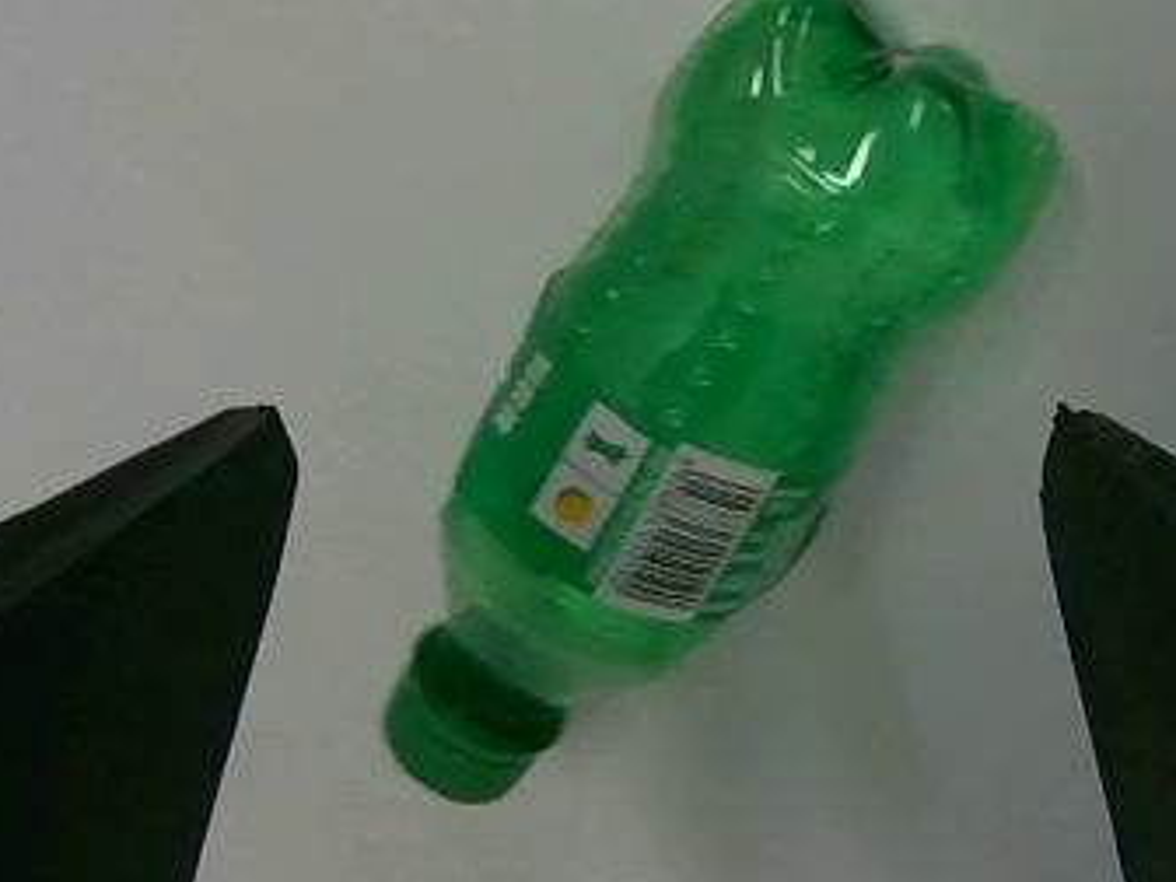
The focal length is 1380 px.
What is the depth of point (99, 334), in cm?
28.6
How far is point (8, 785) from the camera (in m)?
0.092
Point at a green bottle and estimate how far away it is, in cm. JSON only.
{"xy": [838, 183], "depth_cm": 20.1}
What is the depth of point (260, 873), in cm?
31.4
